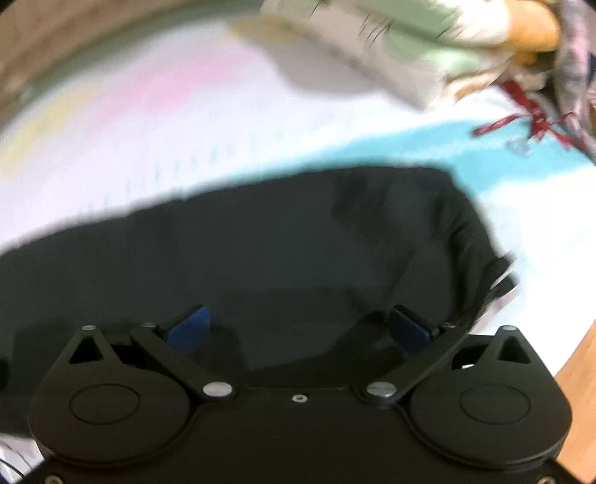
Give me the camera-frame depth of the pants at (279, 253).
18.1 cm.
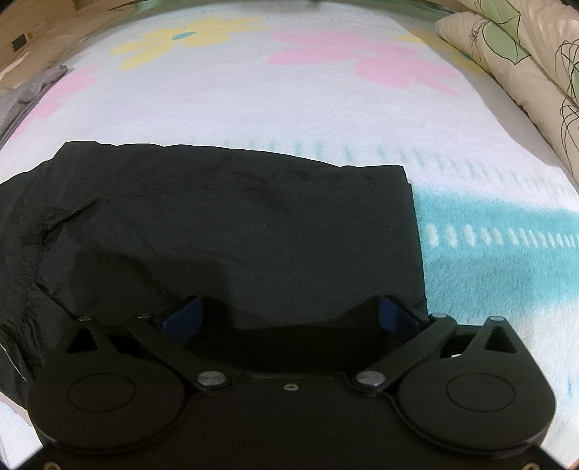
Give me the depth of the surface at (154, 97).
25.2 cm.
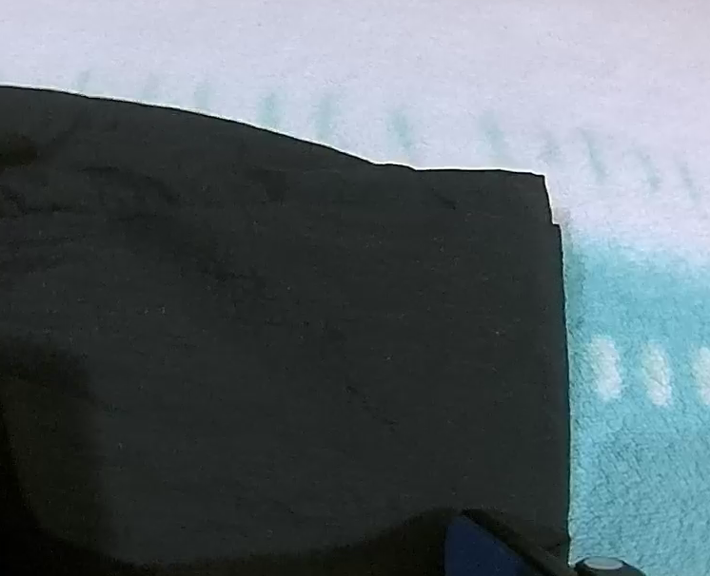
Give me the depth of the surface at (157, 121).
17.3 cm.
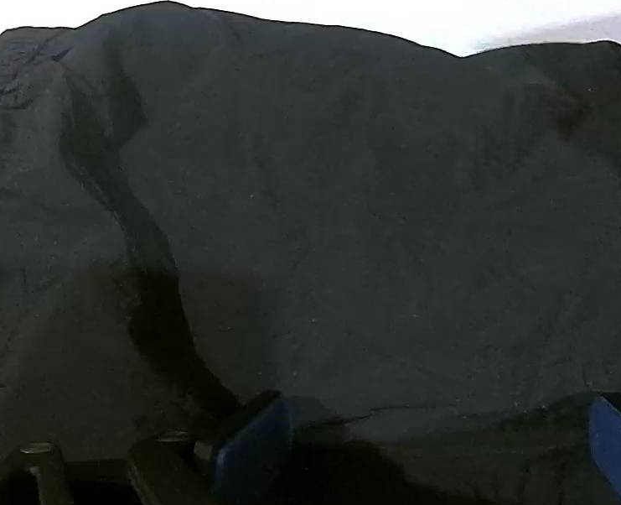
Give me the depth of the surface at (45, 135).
20.0 cm.
